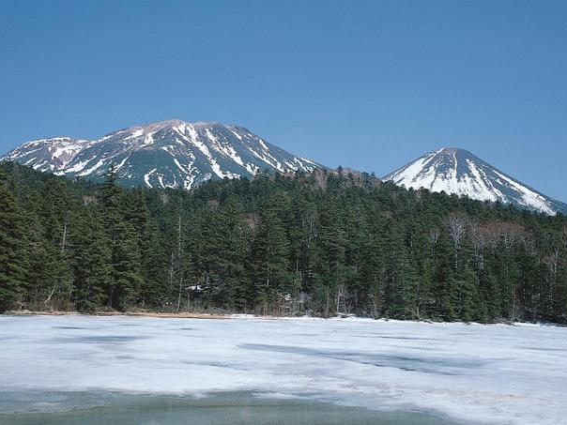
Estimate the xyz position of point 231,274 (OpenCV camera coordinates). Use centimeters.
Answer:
(-707, 841, 7832)

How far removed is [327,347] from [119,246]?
133 ft

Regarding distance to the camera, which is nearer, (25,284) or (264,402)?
(264,402)

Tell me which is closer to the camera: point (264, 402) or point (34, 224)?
point (264, 402)

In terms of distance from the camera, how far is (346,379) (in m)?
17.4

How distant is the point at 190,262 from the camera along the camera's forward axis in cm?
7689

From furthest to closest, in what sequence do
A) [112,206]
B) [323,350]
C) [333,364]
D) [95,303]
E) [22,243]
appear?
[112,206] → [95,303] → [22,243] → [323,350] → [333,364]

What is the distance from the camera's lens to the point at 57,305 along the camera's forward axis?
187ft

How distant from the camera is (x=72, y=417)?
38.1ft

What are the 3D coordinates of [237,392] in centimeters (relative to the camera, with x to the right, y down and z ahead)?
(-117, 463, 1484)

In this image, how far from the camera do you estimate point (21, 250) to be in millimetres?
48786

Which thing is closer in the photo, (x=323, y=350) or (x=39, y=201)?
(x=323, y=350)

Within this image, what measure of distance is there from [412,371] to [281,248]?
191 ft

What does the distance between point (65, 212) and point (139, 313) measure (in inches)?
765

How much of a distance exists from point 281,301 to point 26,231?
112 feet

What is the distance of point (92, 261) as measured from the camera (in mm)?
58406

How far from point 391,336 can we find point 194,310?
35.1 meters

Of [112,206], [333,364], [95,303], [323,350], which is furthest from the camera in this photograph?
[112,206]

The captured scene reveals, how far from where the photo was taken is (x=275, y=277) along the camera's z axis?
251ft

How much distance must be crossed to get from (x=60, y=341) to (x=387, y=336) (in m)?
22.8

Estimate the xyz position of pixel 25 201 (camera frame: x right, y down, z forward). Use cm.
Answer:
(-3313, -144, 7430)

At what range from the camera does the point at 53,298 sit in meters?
58.5

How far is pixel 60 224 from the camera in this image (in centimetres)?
7136
